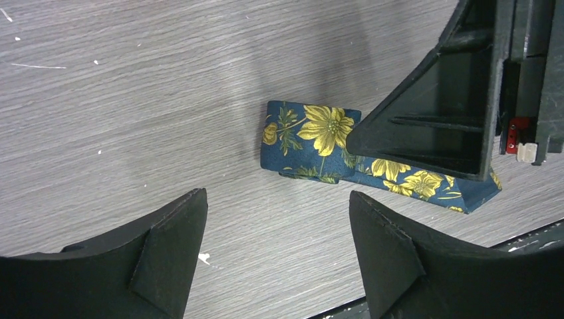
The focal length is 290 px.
the point at (344, 252) depth	290 mm
farthest of the point at (261, 244) and the point at (504, 105)	The point at (261, 244)
the point at (149, 276) camera depth	86 mm
